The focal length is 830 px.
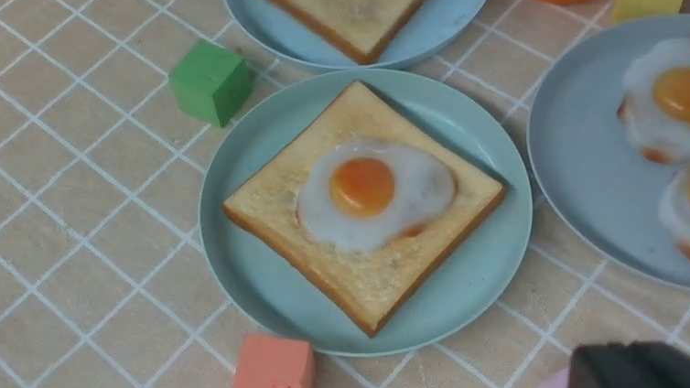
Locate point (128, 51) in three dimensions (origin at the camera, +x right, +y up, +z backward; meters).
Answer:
(-0.153, 0.101, -0.580)

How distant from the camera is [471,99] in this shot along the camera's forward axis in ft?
1.751

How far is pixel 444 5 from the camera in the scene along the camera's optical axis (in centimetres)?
57.1

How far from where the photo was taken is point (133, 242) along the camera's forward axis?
496 millimetres

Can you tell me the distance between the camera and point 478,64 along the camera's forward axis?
21.59 inches

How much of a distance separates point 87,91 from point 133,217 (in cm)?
11.3

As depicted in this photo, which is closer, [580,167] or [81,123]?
[580,167]

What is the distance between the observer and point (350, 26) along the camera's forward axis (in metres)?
0.548

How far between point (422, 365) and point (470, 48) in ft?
0.732

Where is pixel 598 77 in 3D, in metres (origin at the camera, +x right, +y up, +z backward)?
(0.156, 0.072, -0.528)

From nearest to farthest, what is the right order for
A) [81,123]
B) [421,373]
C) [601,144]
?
[421,373] < [601,144] < [81,123]

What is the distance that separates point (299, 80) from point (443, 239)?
0.160m

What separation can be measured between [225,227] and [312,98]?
0.103 m

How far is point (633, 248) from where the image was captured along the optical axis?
1.532 feet

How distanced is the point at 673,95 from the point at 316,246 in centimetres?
23.3

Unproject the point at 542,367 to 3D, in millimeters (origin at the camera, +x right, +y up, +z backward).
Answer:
(102, -90, -437)

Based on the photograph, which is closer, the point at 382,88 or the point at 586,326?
the point at 586,326

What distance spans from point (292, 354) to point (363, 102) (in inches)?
6.76

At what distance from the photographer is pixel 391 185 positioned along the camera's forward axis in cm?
47.3

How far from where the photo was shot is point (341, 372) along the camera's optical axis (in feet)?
1.454

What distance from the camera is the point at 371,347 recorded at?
445 millimetres

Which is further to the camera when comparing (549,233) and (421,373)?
(549,233)

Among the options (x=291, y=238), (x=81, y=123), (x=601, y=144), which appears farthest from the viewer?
(x=81, y=123)
